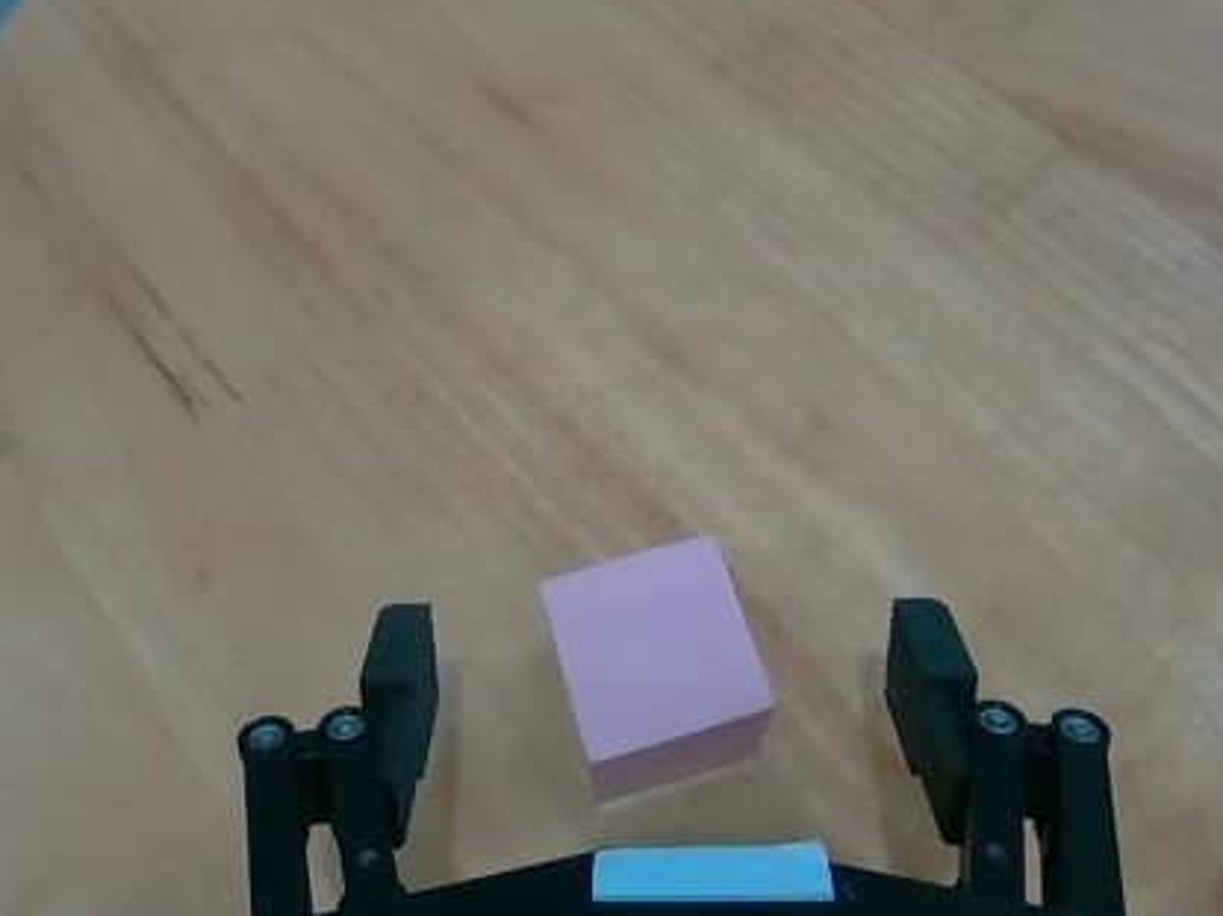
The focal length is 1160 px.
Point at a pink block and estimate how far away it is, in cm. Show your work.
Pixel: (661, 661)
Edge pixels: (630, 554), (693, 774)
Size in pixels = √((693 − 630)² + (774 − 554)²) = 229 px
Real size ≈ 3.7 cm
Distance = focal length × real size ÷ size in pixels = 1160 × 3.7 ÷ 229 = 18.7 cm
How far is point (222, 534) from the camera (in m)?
0.22
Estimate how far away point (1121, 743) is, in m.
0.20
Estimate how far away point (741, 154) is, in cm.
27.0
